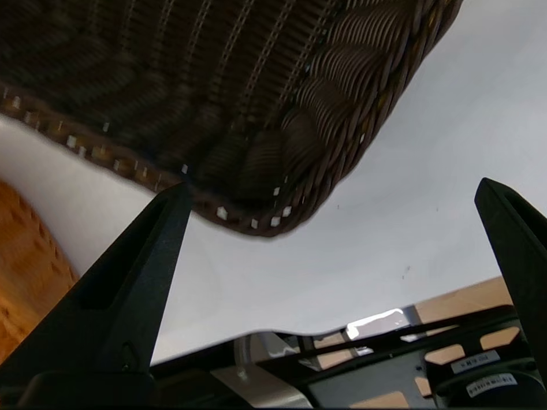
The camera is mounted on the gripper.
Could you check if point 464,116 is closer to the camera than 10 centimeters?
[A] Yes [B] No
[B]
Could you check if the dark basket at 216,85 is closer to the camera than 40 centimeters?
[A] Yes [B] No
[A]
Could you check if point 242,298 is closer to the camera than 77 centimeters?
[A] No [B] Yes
[B]
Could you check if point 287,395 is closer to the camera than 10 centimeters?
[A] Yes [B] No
[B]
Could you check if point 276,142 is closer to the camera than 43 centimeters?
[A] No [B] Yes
[B]
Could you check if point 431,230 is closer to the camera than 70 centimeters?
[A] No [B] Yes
[B]
